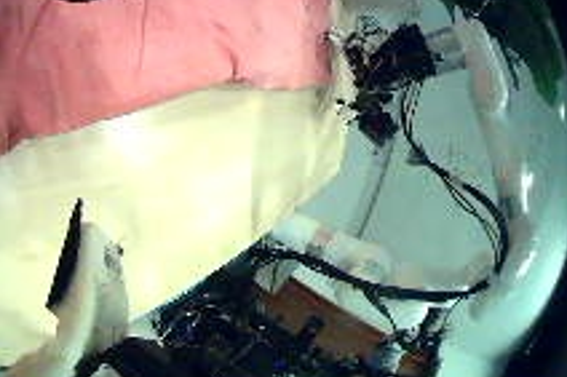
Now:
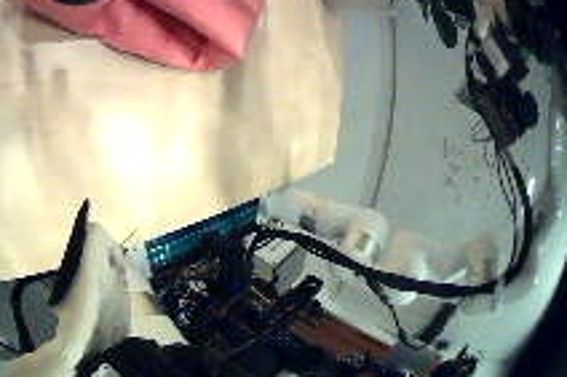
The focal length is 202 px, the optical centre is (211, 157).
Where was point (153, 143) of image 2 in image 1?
[151, 232]
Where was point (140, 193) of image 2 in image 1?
[143, 278]
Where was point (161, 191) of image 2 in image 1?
[165, 268]
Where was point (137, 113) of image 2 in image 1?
[127, 211]
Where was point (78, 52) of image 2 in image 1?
[29, 161]
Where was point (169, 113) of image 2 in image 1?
[166, 198]
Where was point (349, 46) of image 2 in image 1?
hidden
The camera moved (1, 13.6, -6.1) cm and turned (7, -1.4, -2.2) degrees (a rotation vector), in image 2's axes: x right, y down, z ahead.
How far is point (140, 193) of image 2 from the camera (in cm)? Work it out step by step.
Same point in image 1: (143, 278)
Lens distortion: too large to triangulate
Depth by eye ≈ 28.4 cm
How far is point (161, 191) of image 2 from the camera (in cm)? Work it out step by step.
Same point in image 1: (165, 268)
Lens distortion: too large to triangulate
Depth by eye ≈ 30.5 cm
